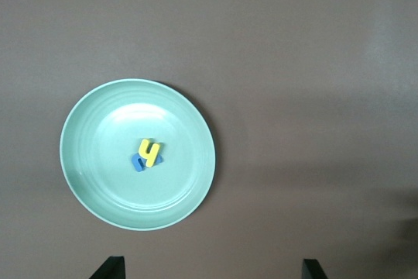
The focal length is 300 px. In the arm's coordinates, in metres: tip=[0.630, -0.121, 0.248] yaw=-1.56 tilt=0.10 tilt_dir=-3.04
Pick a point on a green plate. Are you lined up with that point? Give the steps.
Green plate: pixel (100, 181)
Going straight down, the gripper lands at: (223, 169)
Gap right in the picture ≈ -0.169 m
Gap up in the picture ≈ -0.010 m
Picture right, in the arm's axes = (cos(yaw), sin(yaw)) = (cos(-1.56), sin(-1.56)) = (0.011, -1.000)
Picture up, in the arm's axes = (-sin(yaw), cos(yaw)) = (1.000, 0.011)
Move = gap right × picture right + gap up × picture up = -0.169 × (0.011, -1.000) + (-0.010) × (1.000, 0.011) = (-0.012, 0.169) m
Goal = tip + move = (0.630, -0.121) + (-0.012, 0.169) = (0.618, 0.048) m
Distance to move = √((-0.012)² + 0.169²) = 0.169 m
Lined up (within 0.02 m)? 0.169 ≥ 0.02, so no
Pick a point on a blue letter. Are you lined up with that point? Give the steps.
Blue letter: pixel (136, 163)
Going straight down, the gripper lands at: (223, 169)
Gap right in the picture ≈ -0.116 m
Gap up in the picture ≈ 0.013 m
Picture right, in the arm's axes = (cos(yaw), sin(yaw)) = (cos(-1.56), sin(-1.56)) = (0.011, -1.000)
Picture up, in the arm's axes = (-sin(yaw), cos(yaw)) = (1.000, 0.011)
Move = gap right × picture right + gap up × picture up = -0.116 × (0.011, -1.000) + 0.013 × (1.000, 0.011) = (0.012, 0.116) m
Goal = tip + move = (0.630, -0.121) + (0.012, 0.116) = (0.642, -0.005) m
Distance to move = √(0.012² + 0.116²) = 0.117 m
Lined up (within 0.02 m)? 0.117 ≥ 0.02, so no
